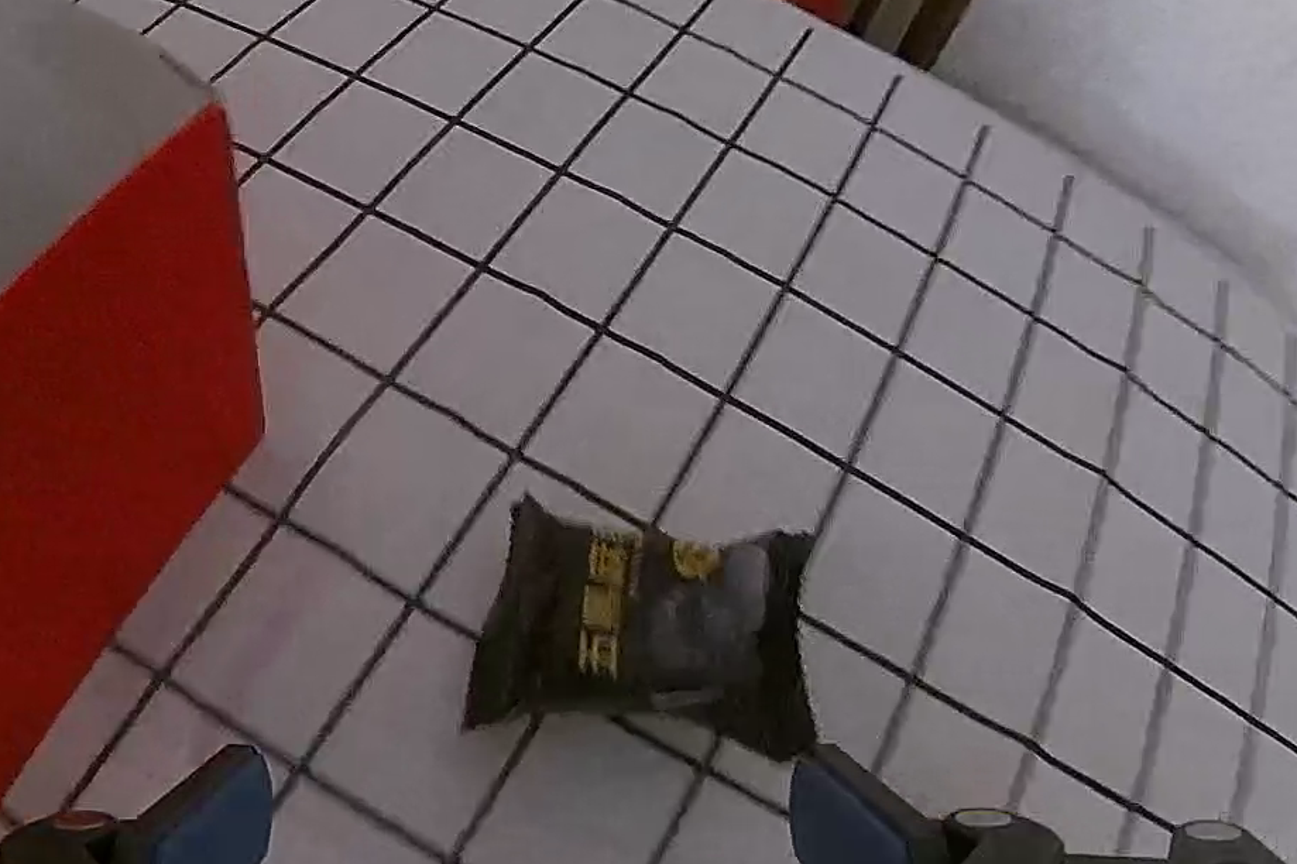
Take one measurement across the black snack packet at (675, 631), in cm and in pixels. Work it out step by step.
True span: about 6.8 cm
Edge pixels: (488, 611), (800, 645)
Span in pixels = sqrt((800 - 488)^2 + (645 - 611)^2) = 314 px
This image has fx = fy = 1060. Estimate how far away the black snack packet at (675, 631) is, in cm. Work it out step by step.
Depth = focal length * true span / span in pixels = 1060 * 6.8 / 314 = 23.0 cm
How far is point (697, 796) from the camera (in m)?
0.23
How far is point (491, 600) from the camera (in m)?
0.24
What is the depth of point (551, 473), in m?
0.26
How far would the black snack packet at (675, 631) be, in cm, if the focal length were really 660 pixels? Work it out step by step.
Depth = focal length * true span / span in pixels = 660 * 6.8 / 314 = 14.3 cm
